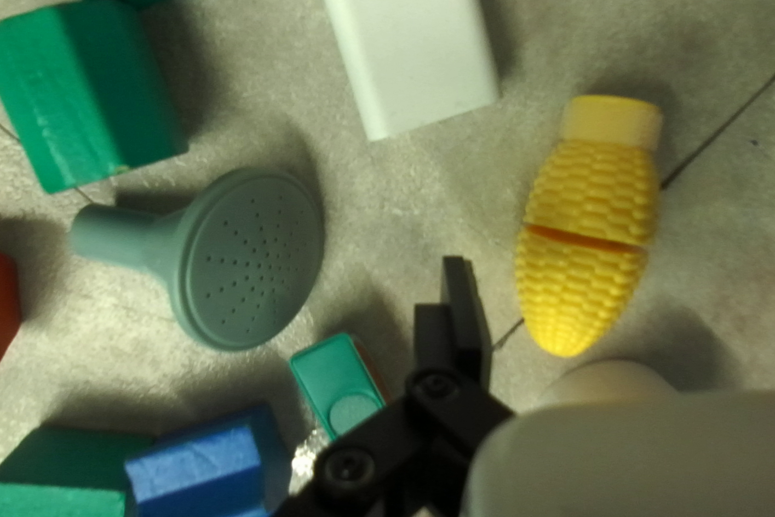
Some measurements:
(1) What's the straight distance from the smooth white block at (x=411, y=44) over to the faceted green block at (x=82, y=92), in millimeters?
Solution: Just about 83 millimeters.
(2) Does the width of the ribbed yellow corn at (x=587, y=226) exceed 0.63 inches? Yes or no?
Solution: Yes.
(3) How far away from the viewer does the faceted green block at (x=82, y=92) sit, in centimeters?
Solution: Roughly 14.1 centimeters.
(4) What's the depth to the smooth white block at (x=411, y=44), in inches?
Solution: 6.1 inches or so.
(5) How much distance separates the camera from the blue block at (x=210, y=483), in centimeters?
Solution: Roughly 17.8 centimeters.
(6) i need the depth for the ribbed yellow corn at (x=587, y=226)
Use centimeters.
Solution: Approximately 16.0 centimeters.
